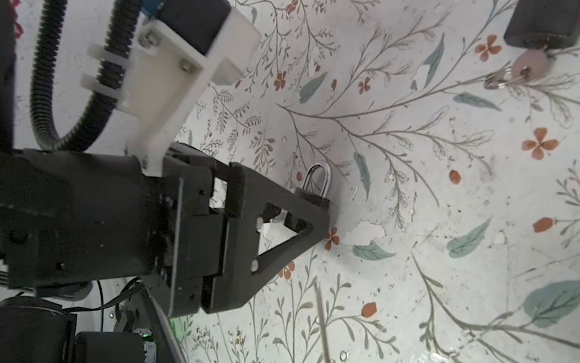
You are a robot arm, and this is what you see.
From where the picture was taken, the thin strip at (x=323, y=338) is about 21.6 centimeters away.
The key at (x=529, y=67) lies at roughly 16.9 centimeters from the camera.
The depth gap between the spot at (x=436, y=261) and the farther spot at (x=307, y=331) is 5.4 centimeters.
